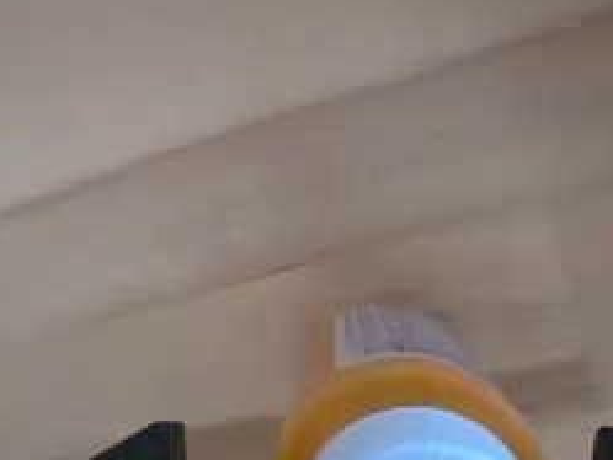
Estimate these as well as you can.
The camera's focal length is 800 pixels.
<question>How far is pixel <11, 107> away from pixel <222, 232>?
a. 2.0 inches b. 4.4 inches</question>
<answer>a</answer>
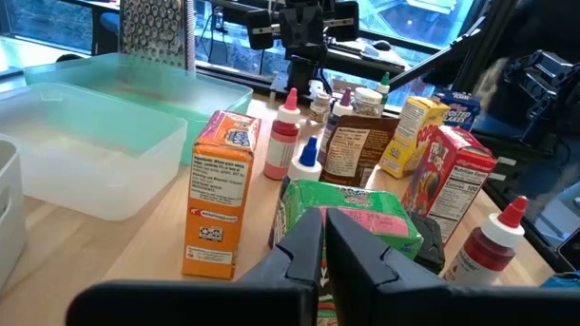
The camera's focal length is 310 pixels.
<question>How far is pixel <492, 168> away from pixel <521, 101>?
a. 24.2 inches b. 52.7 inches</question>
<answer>a</answer>
